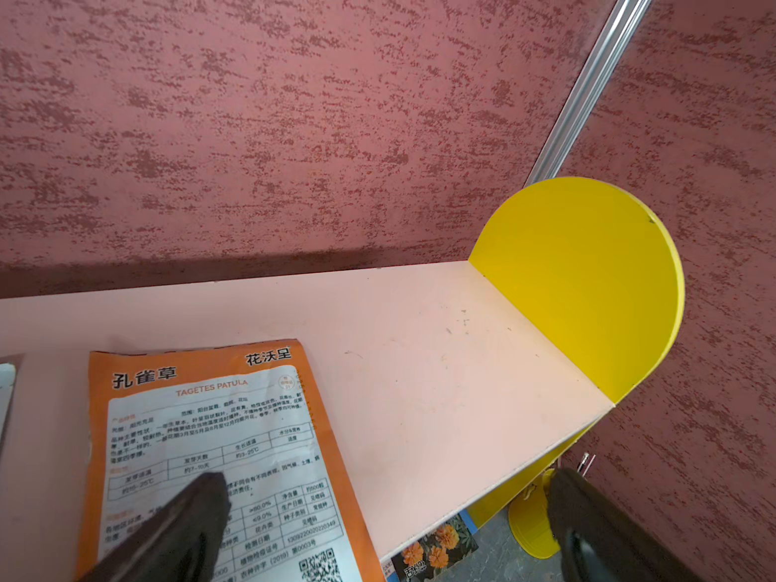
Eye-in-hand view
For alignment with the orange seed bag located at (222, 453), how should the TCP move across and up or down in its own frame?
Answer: left 0.079 m, down 0.049 m
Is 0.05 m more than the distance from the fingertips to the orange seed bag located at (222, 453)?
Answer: no
